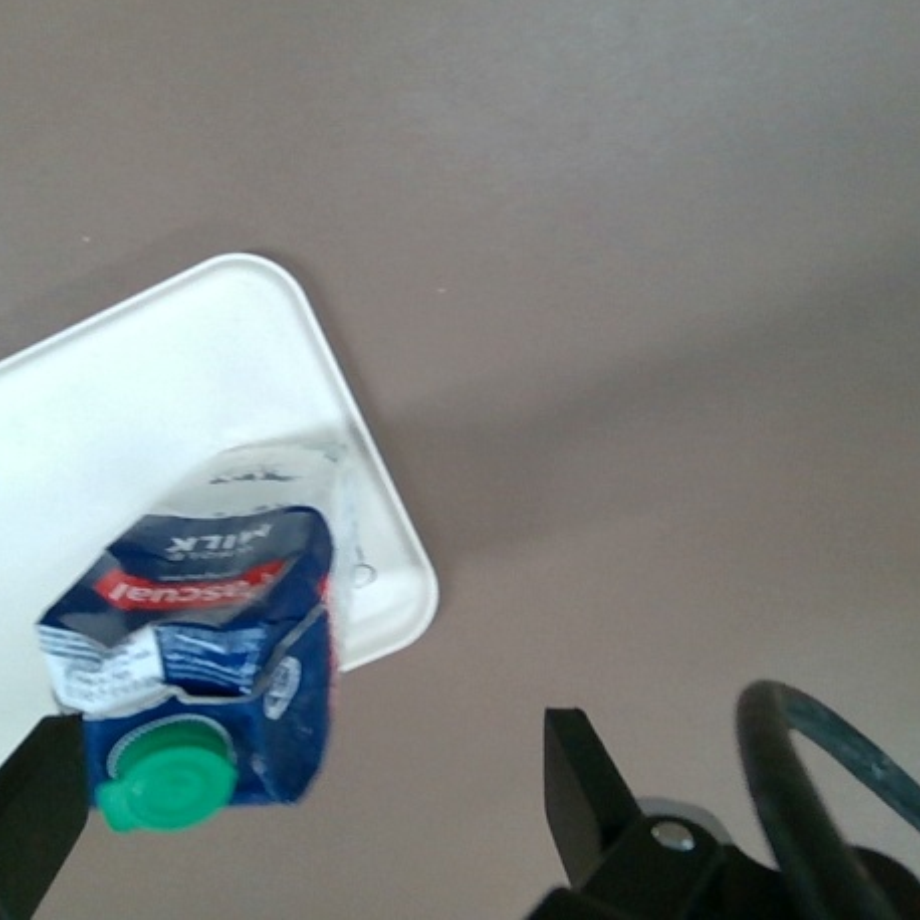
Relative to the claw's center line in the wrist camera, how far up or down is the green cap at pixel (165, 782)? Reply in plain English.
Offset is 0.4in down.
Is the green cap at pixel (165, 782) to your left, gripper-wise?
yes
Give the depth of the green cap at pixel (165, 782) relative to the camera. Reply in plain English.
I'd say 6.3in.
